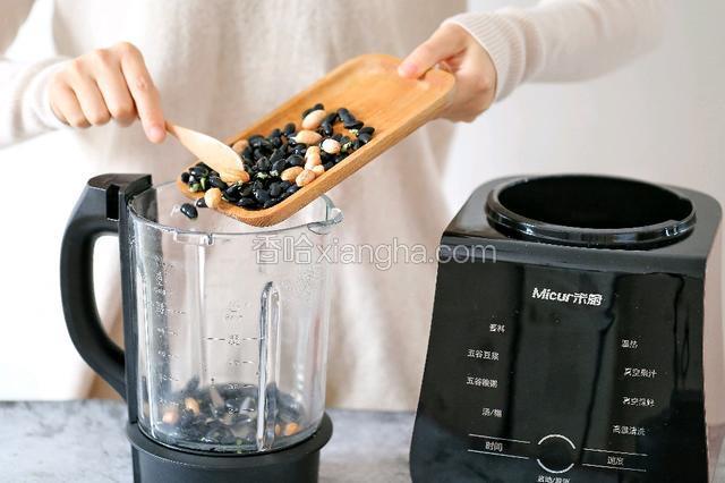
The pile of beans on tray at pixel [279, 162] — depth? Use a full sentence. Answer: Looking through the camera, the pile of beans on tray at pixel [279, 162] is about 44.2 inches away.
Which is closer to where the photo was taken from, the spot at [219, 94] or the blender jar handle at pixel [78, 270]? Use a full sentence. Answer: Comparing the spot at [219, 94] with the blender jar handle at pixel [78, 270], the nearer to the camera is the blender jar handle at pixel [78, 270].
Looking at this photo, what's the depth of the spot at [466, 100]? Use a full sentence. Answer: Along the camera's viewing axis, the spot at [466, 100] is 49.7 inches out.
distance camera the spot at [358, 191]
Tell me briefly. Answer: The spot at [358, 191] sits 55.7 inches from the camera.
Work out how far the spot at [269, 371] is from the camera's viewpoint. Use a full sentence. Answer: From where the picture was taken, the spot at [269, 371] is about 42.7 inches away.
What's the as-the-crow-flies distance from the blender jar handle at pixel [78, 270] to the pile of beans on tray at pixel [279, 162]? Use a full sentence. Answer: In the real scene, the blender jar handle at pixel [78, 270] and the pile of beans on tray at pixel [279, 162] are separated by 6.3 inches, point to point.
